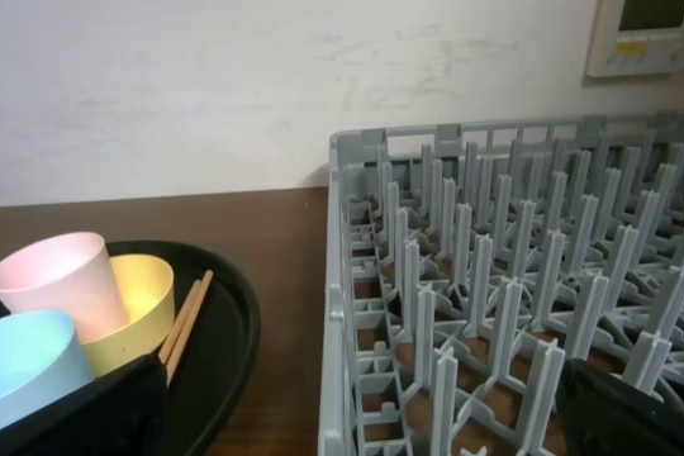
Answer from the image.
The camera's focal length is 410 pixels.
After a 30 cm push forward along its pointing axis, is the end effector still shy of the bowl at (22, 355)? no
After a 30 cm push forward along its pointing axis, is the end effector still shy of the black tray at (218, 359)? no
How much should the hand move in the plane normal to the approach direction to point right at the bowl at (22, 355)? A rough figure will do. left: 21 cm, then down: 11 cm
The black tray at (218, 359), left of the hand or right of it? left
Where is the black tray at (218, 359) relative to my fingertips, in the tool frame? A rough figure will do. left: 11 cm, then down: 16 cm, then forward: 18 cm
